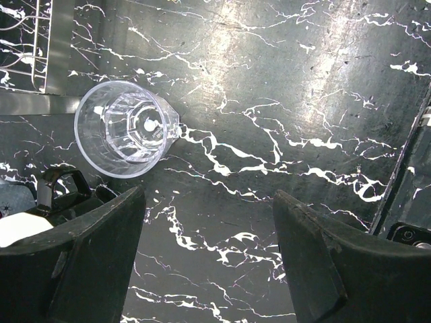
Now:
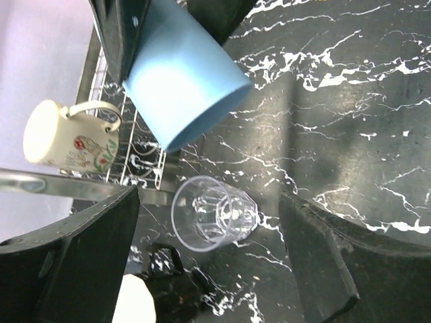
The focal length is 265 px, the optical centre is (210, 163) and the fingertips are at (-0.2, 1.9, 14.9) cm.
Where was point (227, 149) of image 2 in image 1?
[138, 38]
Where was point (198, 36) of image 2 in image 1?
out of view
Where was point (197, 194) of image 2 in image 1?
[107, 102]
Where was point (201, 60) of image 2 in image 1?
out of view
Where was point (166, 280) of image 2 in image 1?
[68, 208]
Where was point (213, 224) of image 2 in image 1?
[125, 137]
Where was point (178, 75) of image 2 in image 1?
out of view
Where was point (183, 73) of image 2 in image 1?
out of view
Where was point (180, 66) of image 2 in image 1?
out of view
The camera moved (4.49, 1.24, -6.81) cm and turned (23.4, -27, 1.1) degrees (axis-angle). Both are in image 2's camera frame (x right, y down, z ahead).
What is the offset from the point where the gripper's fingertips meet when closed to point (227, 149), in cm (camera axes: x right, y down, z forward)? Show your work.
Same point in image 1: (138, 38)
Lens distortion: small
Corrected for the turn = (138, 38) rotated by (-23.4, 27, -1.1) degrees = (267, 157)
Disparity in x = 267 - 227 = 40 px
Pixels from centre = 267 - 210 = 57 px
Depth = (focal length · move right - pixels from centre · move ahead) / disparity = (265 · 4.49 - 57 · (-6.81)) / 40 = (1189.85 - (-388.17)) / 40 = 1578.02 / 40 = 39.5 cm
Right of the camera = (x - centre x) · depth / focal length = (227 - 210) · 39.5 / 265 = 2.5 cm
Down from the camera = (y - centre y) · depth / focal length = (149 - 163) · 39.5 / 265 = -2.1 cm
From the fingertips = (right, down, depth) - fingertips = (2.5, -2.1, 39.5) - (-0.2, 1.9, 14.9) = (2.7, -4.0, 24.6) cm
Between the fingers? no
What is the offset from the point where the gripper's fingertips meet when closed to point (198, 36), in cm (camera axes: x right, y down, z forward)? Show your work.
Same point in image 1: out of view, so can't triangulate
Depth ≈ 16.2 cm
Right of the camera ≈ -0.8 cm
Down from the camera ≈ -7.9 cm
From the fingertips = (right, down, depth) - fingertips = (-0.8, -7.9, 16.2) - (-0.2, 1.9, 14.9) = (-0.6, -9.8, 1.3) cm
Between the fingers? no
